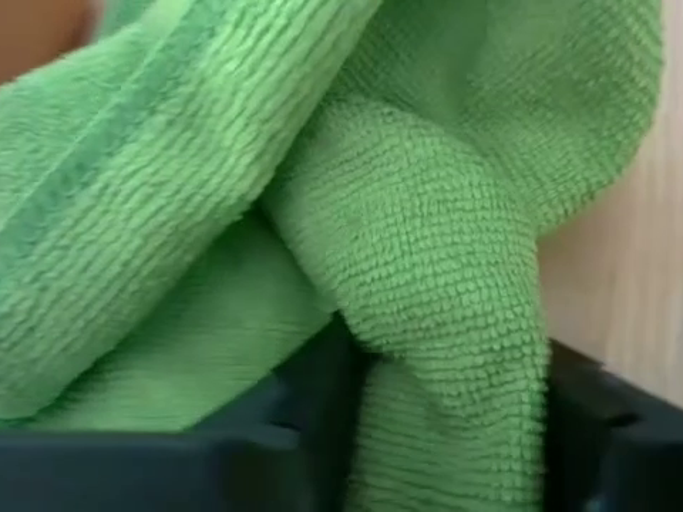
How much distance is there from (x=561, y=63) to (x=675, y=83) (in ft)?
0.161

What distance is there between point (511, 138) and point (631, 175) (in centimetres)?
3.7

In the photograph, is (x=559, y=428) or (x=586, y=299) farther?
(x=586, y=299)

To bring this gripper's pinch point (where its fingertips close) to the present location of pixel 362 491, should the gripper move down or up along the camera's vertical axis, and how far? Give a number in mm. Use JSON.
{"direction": "down", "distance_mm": 25}

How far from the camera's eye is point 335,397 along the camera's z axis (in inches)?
2.93

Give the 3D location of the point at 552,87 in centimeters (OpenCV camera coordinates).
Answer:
(4.0, -3.2, 8.4)

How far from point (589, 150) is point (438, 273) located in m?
0.039

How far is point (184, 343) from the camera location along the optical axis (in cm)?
10.8

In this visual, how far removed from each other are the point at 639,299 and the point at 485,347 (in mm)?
43

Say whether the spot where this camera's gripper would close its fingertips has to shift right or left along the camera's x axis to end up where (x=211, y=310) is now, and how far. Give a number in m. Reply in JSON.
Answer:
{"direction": "left", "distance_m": 0.048}

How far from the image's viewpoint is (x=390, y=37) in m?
0.089

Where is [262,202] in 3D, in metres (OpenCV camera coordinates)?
(-0.017, -0.012, 0.102)

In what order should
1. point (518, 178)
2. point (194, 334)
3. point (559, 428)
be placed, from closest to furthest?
1. point (559, 428)
2. point (518, 178)
3. point (194, 334)

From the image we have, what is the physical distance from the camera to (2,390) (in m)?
0.098

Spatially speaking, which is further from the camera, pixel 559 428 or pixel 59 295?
pixel 59 295

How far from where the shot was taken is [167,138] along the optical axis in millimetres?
82

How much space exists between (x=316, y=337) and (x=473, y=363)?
0.031 meters

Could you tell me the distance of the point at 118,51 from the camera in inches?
3.83

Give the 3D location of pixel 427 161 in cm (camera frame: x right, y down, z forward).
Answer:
(1.6, -1.7, 8.4)

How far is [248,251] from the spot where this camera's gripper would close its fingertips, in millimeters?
45

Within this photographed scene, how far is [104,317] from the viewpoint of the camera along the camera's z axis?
0.094 metres

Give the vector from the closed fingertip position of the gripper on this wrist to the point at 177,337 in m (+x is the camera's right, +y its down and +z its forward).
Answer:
(-0.056, -0.001, 0.000)

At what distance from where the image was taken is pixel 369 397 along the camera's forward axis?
9.1 cm

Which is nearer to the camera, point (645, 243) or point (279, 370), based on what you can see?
point (279, 370)

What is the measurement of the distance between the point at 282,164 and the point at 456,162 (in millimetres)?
35

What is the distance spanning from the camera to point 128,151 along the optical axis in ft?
0.273

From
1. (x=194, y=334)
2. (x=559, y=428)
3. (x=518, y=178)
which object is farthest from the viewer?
(x=194, y=334)
